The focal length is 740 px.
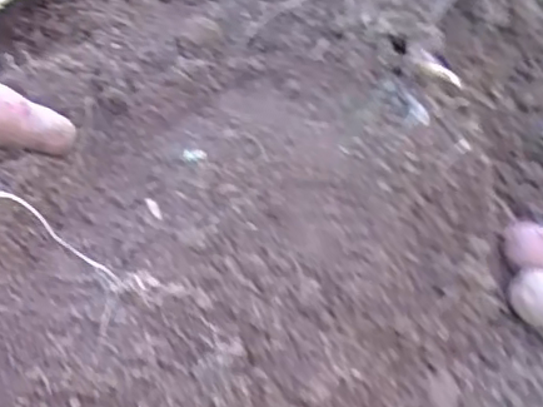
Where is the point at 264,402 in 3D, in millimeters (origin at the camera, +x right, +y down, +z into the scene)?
(-6, 114, 441)

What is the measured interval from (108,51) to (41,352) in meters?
0.292

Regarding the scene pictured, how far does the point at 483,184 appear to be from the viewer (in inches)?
22.54

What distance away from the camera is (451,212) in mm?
559

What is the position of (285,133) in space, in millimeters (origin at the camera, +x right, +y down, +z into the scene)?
(9, -53, 565)

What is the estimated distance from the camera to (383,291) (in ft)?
1.657

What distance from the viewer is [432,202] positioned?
21.72 inches

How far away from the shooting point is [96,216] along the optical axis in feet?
1.673

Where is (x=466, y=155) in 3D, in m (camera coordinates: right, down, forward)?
(0.133, -0.034, 0.557)

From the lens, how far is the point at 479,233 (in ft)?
1.906

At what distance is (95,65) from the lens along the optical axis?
1.949 feet

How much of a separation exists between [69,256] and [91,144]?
3.94 inches

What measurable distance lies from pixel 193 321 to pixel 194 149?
0.502ft

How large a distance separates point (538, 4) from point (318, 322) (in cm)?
37.7

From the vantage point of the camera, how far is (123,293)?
452 mm

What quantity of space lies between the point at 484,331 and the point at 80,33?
0.401 metres

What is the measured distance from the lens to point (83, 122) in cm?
54.6
